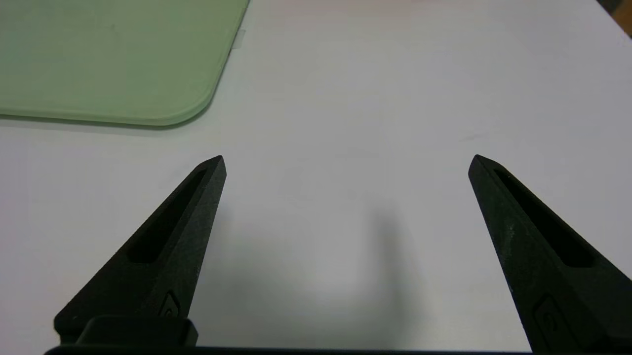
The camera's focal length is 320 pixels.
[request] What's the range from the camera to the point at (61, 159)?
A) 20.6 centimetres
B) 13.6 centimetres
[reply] A
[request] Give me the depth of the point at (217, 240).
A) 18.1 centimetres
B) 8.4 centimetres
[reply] A
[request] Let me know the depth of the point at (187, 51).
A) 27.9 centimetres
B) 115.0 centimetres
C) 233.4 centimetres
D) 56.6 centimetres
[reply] A
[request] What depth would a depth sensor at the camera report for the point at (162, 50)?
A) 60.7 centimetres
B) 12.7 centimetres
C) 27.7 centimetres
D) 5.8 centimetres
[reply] C
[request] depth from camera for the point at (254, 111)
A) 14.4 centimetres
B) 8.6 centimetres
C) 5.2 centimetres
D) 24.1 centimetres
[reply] D
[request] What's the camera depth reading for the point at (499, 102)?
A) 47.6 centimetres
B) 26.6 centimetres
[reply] B
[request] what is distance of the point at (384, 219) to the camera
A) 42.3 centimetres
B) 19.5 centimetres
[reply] B
